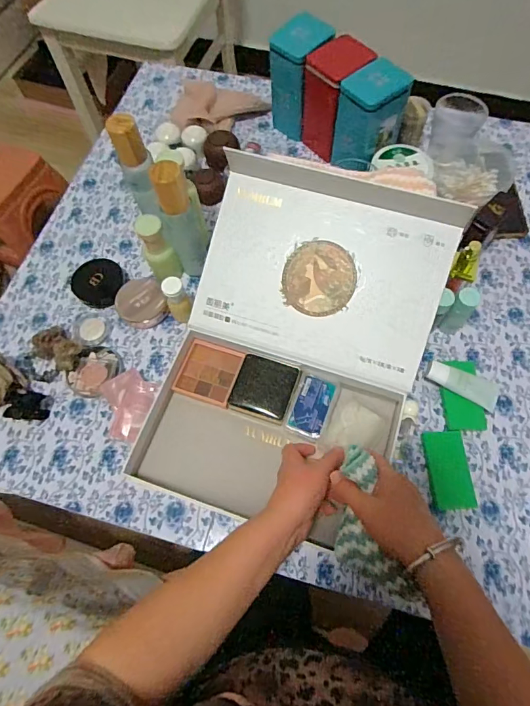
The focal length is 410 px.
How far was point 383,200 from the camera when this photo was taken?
18.98 inches

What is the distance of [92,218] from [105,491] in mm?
421

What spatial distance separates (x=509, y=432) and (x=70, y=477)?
21.21 inches

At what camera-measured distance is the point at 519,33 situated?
5.267 feet

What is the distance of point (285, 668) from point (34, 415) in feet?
1.32

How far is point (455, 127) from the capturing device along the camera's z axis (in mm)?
628

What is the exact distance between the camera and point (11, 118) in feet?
5.01

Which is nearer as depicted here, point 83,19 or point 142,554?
point 142,554

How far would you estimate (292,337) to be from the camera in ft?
1.64

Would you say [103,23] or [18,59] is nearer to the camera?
[103,23]

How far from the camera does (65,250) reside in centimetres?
63.6

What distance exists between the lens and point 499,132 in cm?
71.1

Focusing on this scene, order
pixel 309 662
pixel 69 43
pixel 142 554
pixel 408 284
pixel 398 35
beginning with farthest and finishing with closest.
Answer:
pixel 398 35 → pixel 69 43 → pixel 142 554 → pixel 408 284 → pixel 309 662

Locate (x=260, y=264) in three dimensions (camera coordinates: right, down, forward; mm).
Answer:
(-5, -108, 509)

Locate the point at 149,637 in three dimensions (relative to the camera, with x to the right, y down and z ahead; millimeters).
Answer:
(-84, 208, 301)

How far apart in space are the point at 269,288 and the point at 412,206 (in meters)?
0.19

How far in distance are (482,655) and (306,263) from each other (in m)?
0.40

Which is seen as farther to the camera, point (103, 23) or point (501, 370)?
point (103, 23)

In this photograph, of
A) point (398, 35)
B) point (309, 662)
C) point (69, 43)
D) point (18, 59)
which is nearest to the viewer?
point (309, 662)

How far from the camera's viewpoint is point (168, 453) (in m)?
0.50

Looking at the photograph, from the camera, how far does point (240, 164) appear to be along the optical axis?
49.8 cm

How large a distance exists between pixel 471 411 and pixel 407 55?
6.448 ft

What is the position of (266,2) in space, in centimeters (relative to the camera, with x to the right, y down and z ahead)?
(0.9, -140.6, 167.8)
